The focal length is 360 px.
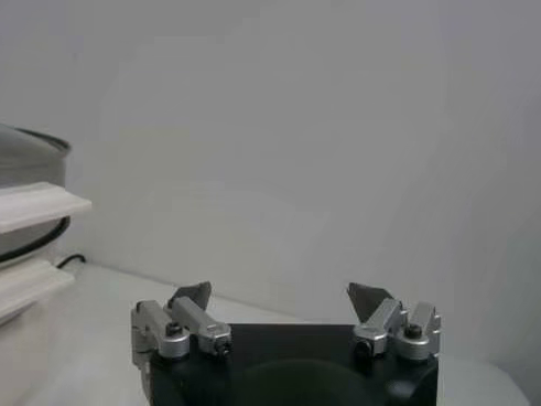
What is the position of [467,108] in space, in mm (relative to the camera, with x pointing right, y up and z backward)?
(248, 118, -456)

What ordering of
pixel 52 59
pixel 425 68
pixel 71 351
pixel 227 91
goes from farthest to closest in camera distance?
pixel 52 59
pixel 227 91
pixel 425 68
pixel 71 351

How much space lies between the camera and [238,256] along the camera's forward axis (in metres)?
0.547

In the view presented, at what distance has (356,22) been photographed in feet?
1.515

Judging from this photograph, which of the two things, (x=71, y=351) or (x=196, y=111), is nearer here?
(x=71, y=351)

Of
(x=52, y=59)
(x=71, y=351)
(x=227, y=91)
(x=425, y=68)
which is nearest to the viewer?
(x=71, y=351)

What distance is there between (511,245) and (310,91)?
0.335 metres

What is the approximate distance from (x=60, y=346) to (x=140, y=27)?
435 millimetres

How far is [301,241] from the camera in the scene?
525 mm

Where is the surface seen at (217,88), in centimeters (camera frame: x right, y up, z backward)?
(-7.5, 16.2, -51.1)

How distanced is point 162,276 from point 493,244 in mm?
481

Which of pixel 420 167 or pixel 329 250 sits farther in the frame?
pixel 329 250

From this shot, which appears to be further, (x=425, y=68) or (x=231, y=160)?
(x=231, y=160)

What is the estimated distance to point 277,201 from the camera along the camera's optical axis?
52.2 cm

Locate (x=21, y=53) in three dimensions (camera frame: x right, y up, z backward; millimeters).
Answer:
(-393, 235, -558)

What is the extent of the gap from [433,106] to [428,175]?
0.089 meters

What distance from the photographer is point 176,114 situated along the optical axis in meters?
0.528

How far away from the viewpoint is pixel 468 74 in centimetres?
44.9

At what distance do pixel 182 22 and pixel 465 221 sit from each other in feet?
1.554

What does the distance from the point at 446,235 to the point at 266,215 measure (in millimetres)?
249

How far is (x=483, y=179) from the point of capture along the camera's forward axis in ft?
1.533

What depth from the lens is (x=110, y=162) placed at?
560mm

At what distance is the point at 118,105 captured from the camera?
543mm
